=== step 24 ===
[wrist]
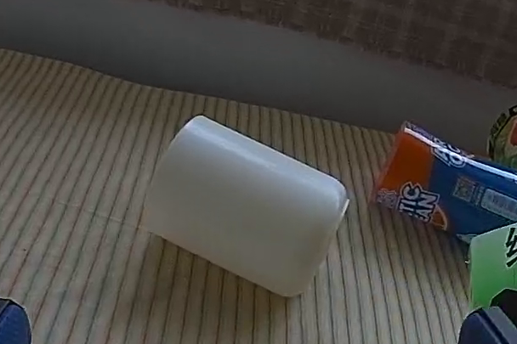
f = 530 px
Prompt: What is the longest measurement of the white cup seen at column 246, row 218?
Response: 9.9 cm

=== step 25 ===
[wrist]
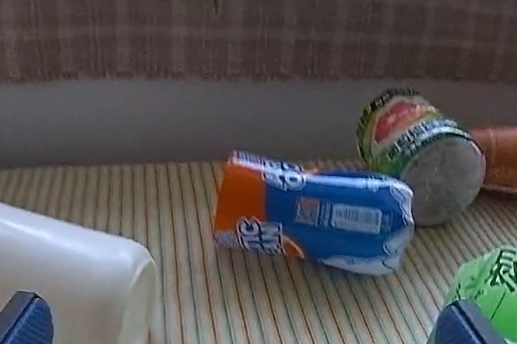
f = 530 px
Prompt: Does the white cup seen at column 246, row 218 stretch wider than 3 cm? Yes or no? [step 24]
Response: yes

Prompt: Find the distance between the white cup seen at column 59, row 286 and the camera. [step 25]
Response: 23.0 cm

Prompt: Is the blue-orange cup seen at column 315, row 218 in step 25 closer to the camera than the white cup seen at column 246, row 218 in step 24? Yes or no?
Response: no

